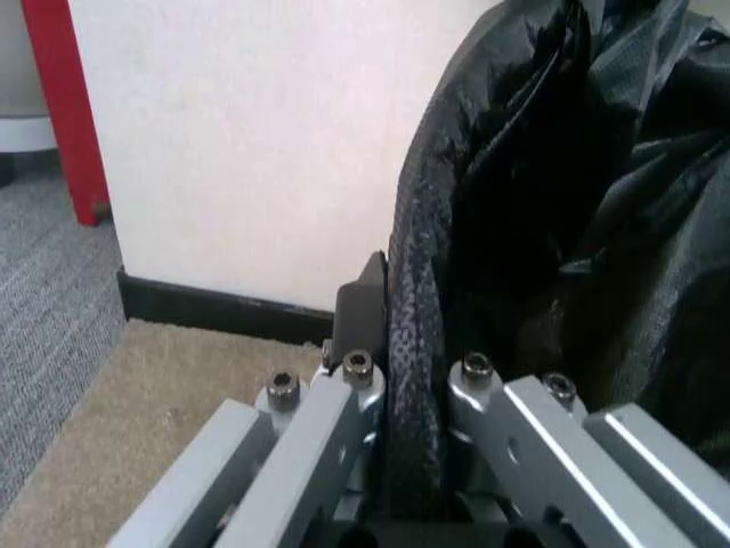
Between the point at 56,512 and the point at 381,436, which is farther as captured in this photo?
the point at 56,512

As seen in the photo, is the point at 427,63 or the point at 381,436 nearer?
the point at 381,436

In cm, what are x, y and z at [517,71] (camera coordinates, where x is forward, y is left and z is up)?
(13.7, -5.8, 5.8)

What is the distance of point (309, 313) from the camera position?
21.30 inches

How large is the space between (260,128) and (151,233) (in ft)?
0.661

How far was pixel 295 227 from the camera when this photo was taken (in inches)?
19.03

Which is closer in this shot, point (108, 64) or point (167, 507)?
point (167, 507)

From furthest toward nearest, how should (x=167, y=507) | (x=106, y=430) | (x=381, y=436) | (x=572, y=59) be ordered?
(x=106, y=430)
(x=572, y=59)
(x=381, y=436)
(x=167, y=507)

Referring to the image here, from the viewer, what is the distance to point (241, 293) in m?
0.534

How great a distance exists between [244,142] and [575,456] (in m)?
0.429

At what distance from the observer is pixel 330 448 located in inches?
2.88

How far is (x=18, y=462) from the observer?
0.397 m

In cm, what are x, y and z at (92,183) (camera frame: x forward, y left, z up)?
(67.2, 49.8, 13.2)

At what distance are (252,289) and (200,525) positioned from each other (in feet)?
1.597

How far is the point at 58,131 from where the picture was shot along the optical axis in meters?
0.629

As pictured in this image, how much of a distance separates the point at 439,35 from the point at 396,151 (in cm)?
10.2

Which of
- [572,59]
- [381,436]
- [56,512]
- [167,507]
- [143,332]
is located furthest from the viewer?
[143,332]

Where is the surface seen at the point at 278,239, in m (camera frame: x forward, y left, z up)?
(0.491, 0.112, 0.039)

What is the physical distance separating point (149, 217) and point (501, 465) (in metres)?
0.516

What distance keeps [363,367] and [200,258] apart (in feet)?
1.559

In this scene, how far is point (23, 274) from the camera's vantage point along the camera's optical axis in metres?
0.596

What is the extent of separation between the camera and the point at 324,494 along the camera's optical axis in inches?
2.80

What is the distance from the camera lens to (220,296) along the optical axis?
53.3 cm
